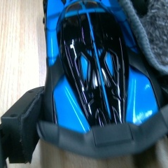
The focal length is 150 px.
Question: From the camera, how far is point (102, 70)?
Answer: It's roughly 7.7 centimetres from the lens.

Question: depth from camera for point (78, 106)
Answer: Somewhere near 7.2 centimetres.

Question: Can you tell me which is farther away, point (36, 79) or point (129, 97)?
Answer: Point (36, 79) lies farther out.

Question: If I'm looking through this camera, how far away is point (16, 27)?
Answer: It's about 15.1 centimetres away.

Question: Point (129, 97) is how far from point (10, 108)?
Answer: 5.5 centimetres

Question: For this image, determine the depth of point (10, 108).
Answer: It's roughly 6.8 centimetres from the lens.

